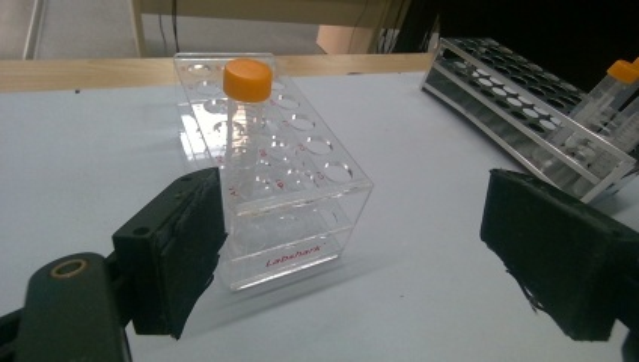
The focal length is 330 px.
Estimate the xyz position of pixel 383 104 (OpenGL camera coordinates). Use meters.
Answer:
(0.081, 0.093, -0.403)

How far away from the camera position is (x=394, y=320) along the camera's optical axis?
7.95 inches

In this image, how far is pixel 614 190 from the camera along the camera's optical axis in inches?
13.39

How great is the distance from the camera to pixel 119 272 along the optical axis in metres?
0.065

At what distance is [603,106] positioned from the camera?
0.967 feet

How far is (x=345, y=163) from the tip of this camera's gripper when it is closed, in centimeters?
7.9

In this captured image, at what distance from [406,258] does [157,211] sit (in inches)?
7.93

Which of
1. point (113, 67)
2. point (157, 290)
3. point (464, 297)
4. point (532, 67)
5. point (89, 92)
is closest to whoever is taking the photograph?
point (157, 290)

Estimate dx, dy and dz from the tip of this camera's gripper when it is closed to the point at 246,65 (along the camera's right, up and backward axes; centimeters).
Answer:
(-4.2, 5.7, -3.0)

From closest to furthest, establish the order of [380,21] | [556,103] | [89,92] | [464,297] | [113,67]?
[464,297] → [89,92] → [556,103] → [113,67] → [380,21]

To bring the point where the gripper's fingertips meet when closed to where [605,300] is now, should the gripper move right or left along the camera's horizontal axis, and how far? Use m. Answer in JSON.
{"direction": "right", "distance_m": 0.048}

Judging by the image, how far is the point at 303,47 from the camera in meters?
2.217

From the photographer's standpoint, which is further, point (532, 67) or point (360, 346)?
point (532, 67)

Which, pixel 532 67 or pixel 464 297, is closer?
pixel 464 297

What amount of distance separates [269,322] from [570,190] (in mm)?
321

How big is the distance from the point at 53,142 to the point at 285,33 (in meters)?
2.319

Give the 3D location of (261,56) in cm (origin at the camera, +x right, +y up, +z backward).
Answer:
(-4.5, 10.0, -26.3)

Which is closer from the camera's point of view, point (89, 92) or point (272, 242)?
point (272, 242)

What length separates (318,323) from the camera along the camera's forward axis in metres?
0.191

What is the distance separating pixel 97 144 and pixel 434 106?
379 millimetres

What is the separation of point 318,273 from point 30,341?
0.584 ft

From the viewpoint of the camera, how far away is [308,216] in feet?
0.590

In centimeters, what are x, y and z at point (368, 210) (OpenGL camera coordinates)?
(4.1, -2.5, -26.5)

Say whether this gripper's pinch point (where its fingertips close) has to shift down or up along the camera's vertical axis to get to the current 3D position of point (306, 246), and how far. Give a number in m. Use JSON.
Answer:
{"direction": "down", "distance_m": 0.033}

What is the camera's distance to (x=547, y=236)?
0.077 metres

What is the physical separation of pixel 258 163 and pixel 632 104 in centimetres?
36.8

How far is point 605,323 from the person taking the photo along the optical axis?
68 mm
